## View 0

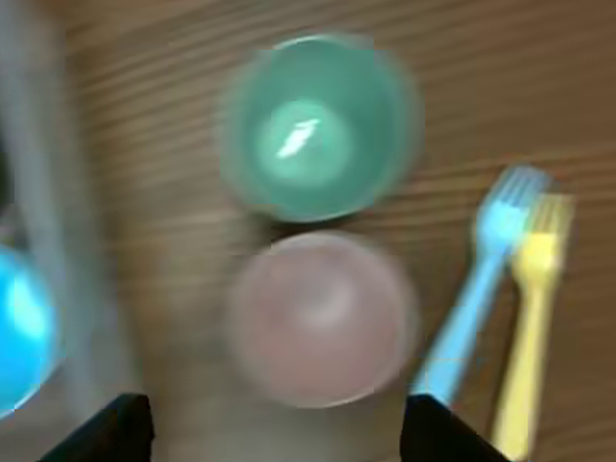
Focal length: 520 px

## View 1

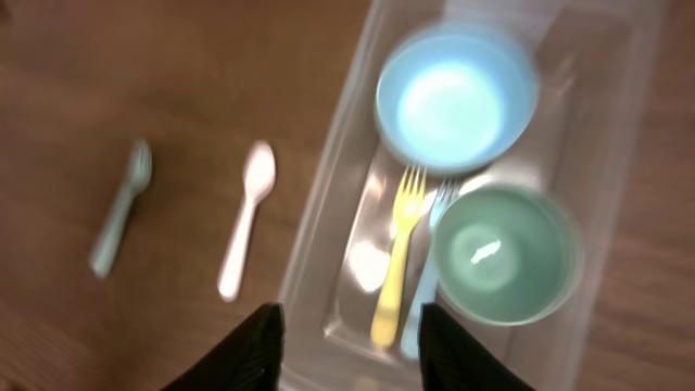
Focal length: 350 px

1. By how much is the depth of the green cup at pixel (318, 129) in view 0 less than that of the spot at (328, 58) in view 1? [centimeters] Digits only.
9.2
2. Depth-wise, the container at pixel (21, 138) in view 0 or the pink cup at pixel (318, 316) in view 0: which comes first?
pink cup
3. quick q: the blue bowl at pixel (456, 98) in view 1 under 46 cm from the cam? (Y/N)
Y
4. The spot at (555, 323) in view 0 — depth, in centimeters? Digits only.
32.2
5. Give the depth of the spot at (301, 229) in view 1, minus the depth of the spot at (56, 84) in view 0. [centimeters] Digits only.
7.3
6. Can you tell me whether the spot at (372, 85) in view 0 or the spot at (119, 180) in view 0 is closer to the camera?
spot at (372, 85) in view 0
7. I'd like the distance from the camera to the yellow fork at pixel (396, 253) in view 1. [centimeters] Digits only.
33.3
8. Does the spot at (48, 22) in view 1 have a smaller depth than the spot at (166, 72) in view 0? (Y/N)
N
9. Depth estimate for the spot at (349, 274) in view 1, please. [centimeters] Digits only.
34.3
